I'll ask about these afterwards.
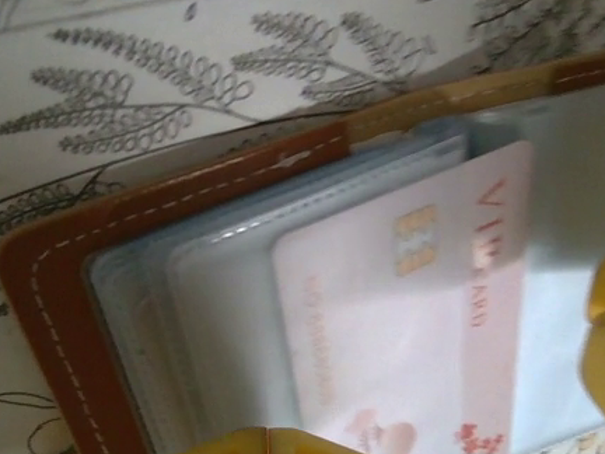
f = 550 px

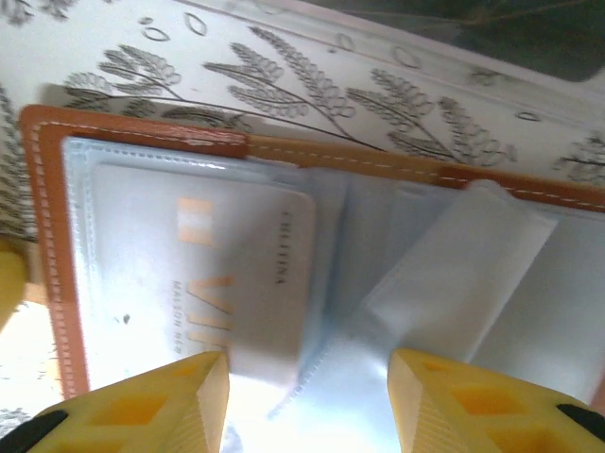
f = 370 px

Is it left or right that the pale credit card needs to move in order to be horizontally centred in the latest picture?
right
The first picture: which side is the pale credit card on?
right
